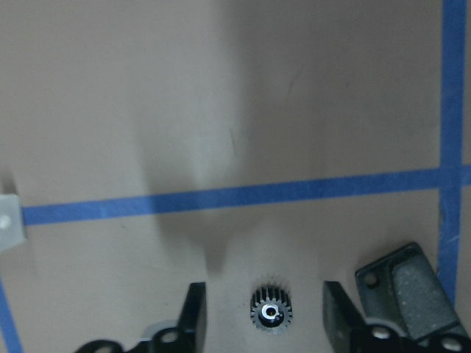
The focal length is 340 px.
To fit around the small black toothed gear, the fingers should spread 0.021m.
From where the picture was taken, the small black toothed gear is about 0.174m away.
